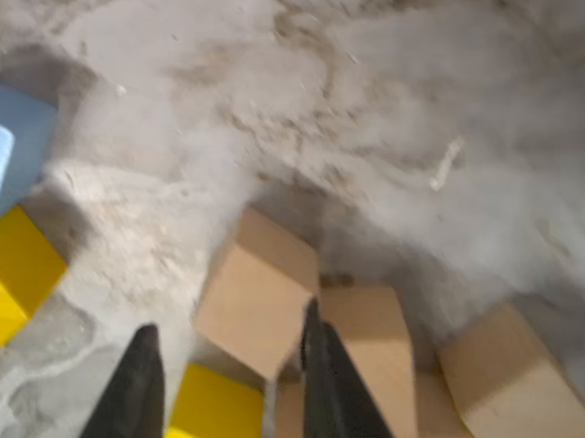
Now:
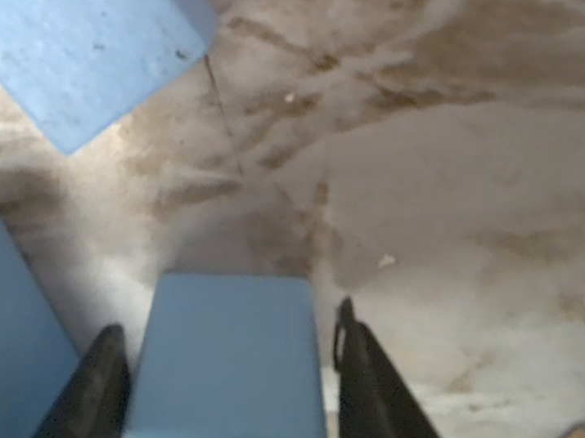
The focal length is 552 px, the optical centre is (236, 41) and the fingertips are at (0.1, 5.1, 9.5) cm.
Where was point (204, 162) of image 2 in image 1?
[23, 33]
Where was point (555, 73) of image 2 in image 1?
out of view
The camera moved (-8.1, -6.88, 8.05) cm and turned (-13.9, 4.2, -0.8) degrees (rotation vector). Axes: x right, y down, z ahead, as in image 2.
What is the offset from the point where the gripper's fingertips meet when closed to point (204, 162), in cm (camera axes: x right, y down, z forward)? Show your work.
Same point in image 1: (23, 33)
Lens distortion: small
Without the rotation = (23, 33) rotated by (13.9, -4.2, 0.8) degrees = (-33, -110)
Disparity in y = -110 - 162 = -272 px
Pixels from centre = -110 - 41 = -151 px
Depth = (focal length * move down - pixels from centre * move ahead) / disparity = (552 * (-6.88) - (-151) * 8.05) / (-272) = (-3797.76 - (-1215.55)) / (-272) = -2582.21 / (-272) = 9.5 cm
Right of the camera ≈ -0.6 cm
Down from the camera ≈ 1.9 cm
From the fingertips = (right, down, depth) - fingertips = (-0.6, 1.9, 9.5) - (0.1, 5.1, 9.5) = (-0.7, -3.2, 0.0) cm
Between the fingers? no
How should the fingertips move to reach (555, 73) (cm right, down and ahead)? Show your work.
Same point in image 1: out of view, so can't triangulate
Estimated depth ≈ 9.0 cm
Right of the camera = (x - centre x) * depth / focal length = (555 - 236) * 9.0 / 552 = 5.2 cm
Down from the camera = (y - centre y) * depth / focal length = (73 - 41) * 9.0 / 552 = 0.5 cm
From the fingertips = (right, down, depth) - fingertips = (5.2, 0.5, 9.0) - (0.1, 5.1, 9.5) = (5.1, -4.6, -0.5) cm
Between the fingers? no
